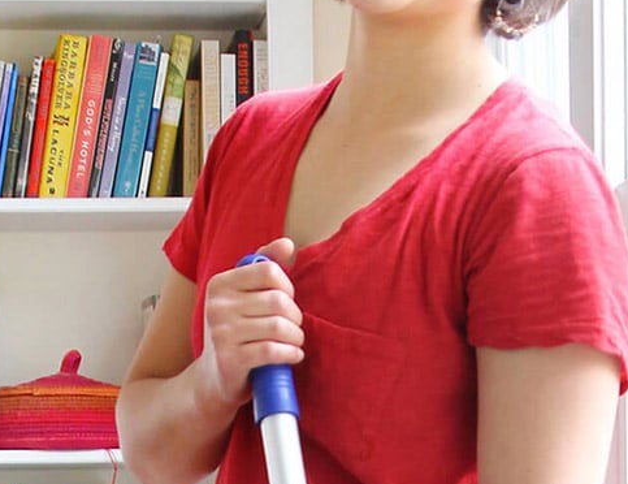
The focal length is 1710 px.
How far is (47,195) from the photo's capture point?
9.74 ft

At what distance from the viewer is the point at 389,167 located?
1091mm

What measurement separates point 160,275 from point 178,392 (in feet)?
6.70

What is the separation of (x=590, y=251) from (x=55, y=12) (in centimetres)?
218

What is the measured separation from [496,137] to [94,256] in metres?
2.15

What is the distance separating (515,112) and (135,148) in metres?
1.97

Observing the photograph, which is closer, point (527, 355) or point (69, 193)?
point (527, 355)

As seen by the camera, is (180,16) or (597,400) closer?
(597,400)

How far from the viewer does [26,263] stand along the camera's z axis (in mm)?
3142

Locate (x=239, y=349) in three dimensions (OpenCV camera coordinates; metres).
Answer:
(-0.04, 0.06, 1.02)

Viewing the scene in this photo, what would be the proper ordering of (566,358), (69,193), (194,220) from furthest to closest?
(69,193) → (194,220) → (566,358)

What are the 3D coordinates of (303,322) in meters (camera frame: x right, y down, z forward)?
(-0.01, 0.05, 1.04)

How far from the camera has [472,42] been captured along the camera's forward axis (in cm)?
113

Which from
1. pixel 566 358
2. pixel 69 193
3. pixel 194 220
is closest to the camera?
pixel 566 358

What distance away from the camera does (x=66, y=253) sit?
3145 mm

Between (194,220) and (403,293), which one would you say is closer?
(403,293)

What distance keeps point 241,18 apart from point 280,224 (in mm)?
2043

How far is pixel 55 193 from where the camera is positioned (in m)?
2.97

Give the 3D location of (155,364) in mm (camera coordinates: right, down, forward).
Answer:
(-115, 89, 1243)

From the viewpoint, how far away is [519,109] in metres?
1.09

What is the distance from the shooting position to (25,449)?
2919 mm

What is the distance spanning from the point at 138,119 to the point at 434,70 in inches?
76.1

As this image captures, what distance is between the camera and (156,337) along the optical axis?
4.12 feet
